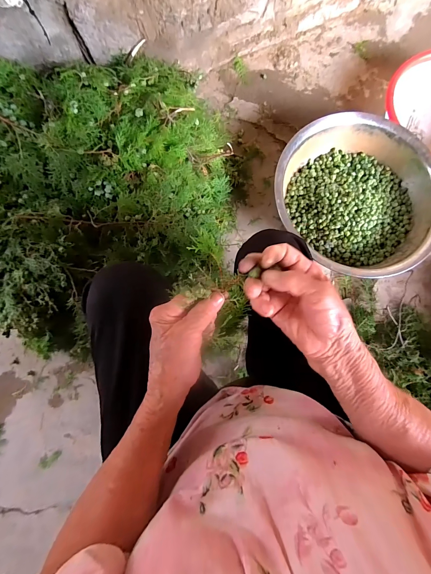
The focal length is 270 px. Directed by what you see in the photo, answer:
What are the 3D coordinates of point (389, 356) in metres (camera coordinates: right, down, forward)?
(0.469, 0.179, 0.706)

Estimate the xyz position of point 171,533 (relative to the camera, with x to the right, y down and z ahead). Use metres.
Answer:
(-0.032, 0.191, 0.237)

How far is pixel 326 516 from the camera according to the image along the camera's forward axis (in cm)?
21.0

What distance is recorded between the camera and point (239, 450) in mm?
279

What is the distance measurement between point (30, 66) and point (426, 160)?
1.10 meters

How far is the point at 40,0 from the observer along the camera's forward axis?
0.59 metres

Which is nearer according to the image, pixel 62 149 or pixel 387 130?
pixel 62 149

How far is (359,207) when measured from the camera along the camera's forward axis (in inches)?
27.80

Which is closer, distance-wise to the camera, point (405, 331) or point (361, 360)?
point (361, 360)

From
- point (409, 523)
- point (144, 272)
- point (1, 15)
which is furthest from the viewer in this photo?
point (1, 15)

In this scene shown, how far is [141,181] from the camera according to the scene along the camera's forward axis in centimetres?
67.5

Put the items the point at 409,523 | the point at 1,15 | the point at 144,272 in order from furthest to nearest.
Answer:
the point at 1,15
the point at 144,272
the point at 409,523

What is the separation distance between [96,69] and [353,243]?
2.629ft

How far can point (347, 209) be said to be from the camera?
27.89 inches

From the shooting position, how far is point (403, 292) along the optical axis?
2.460 ft

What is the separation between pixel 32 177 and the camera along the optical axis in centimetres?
66.1

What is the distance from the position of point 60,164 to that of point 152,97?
0.27 m

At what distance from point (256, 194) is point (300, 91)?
0.42m

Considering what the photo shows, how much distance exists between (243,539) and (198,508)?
50 mm

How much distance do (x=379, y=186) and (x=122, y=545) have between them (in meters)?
0.91

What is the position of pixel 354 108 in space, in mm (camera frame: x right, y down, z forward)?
(476, -615, 825)

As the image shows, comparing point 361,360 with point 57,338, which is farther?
point 57,338

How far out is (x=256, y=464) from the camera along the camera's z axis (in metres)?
0.27
